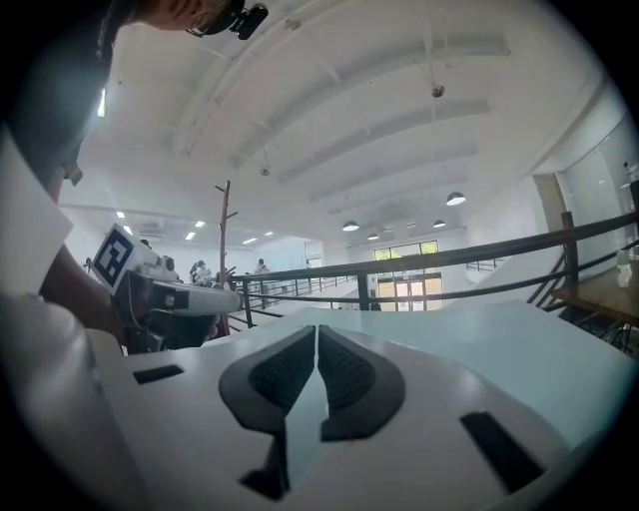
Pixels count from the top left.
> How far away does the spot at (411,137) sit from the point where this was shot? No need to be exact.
2.7 m.
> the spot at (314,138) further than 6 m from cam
No.
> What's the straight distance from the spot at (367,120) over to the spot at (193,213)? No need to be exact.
4.4 m.
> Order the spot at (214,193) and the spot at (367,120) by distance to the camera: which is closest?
The spot at (367,120).
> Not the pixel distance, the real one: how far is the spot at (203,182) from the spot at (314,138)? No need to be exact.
2.7 m.
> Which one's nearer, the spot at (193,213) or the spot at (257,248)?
The spot at (193,213).
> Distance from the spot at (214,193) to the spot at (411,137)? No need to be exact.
4.9 m.
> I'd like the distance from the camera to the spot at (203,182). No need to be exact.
2.8 m.
